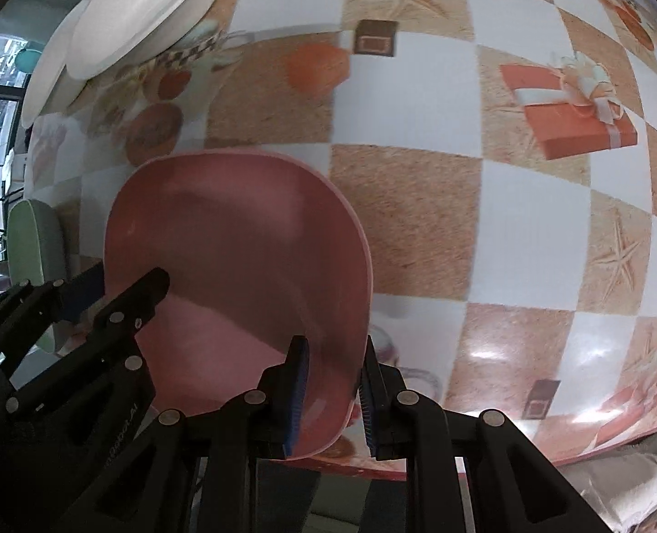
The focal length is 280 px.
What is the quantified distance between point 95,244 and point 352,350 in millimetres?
221

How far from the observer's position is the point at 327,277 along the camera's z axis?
0.121 meters

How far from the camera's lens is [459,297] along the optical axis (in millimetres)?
134

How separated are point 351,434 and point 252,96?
21.7cm

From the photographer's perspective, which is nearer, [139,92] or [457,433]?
[457,433]

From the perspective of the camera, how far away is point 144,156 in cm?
15.8

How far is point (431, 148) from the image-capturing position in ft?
0.416

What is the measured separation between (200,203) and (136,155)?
9.8 cm

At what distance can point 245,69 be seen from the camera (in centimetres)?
13.7

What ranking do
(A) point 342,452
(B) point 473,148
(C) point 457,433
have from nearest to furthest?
(C) point 457,433 → (B) point 473,148 → (A) point 342,452

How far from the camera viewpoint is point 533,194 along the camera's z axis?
119 millimetres

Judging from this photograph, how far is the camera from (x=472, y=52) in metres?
0.111

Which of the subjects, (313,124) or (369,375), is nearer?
(369,375)

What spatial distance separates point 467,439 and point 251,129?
171 millimetres

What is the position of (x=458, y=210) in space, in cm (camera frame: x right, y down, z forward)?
(6.5, -2.8, 12.9)

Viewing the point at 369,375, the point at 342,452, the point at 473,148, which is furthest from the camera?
the point at 342,452

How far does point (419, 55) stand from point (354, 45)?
0.122 ft

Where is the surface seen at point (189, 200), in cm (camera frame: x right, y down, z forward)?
(-6.9, -3.3, 12.5)

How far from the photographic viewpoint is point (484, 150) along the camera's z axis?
0.399 ft

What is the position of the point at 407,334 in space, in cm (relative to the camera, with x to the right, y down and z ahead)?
(4.1, 3.6, 14.1)

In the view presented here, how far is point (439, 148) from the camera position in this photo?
0.126 meters

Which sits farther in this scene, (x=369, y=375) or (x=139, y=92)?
(x=139, y=92)

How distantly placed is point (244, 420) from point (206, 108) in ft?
0.561
